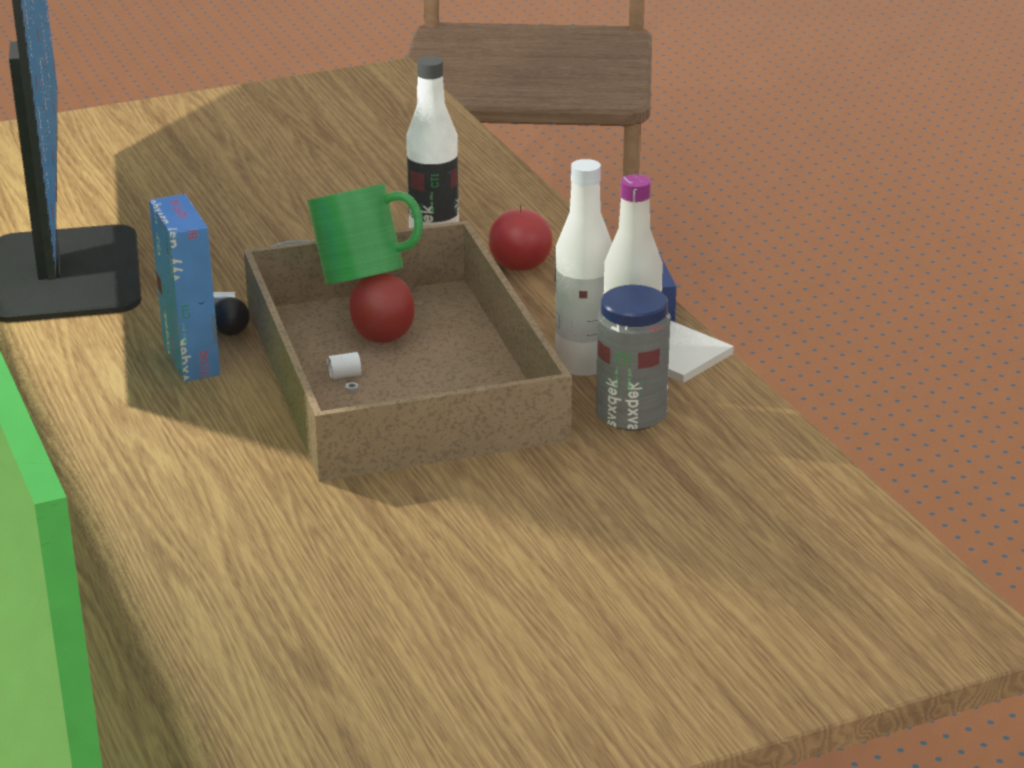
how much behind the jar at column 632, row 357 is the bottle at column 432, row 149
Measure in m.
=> Measured from the camera, the bottle at column 432, row 149 sits behind the jar at column 632, row 357 by 0.34m.
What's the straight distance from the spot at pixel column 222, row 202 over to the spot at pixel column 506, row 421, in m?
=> A straight line from the spot at pixel column 222, row 202 to the spot at pixel column 506, row 421 would be 0.70m long.
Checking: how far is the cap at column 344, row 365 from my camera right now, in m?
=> The scene depth at the cap at column 344, row 365 is 2.17m.
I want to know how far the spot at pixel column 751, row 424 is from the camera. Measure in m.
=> Looking through the camera, the spot at pixel column 751, row 424 is about 2.10m away.
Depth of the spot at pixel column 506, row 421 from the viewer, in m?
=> In this image, the depth of the spot at pixel column 506, row 421 is roughly 2.04m.
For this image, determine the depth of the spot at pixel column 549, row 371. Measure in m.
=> Measured from the camera, the spot at pixel column 549, row 371 is 2.09m away.
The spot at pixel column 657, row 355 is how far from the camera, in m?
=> The z-distance from the camera to the spot at pixel column 657, row 355 is 2.05m.
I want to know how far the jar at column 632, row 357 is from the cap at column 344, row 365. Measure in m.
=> The real-world distance between the jar at column 632, row 357 and the cap at column 344, row 365 is approximately 0.32m.
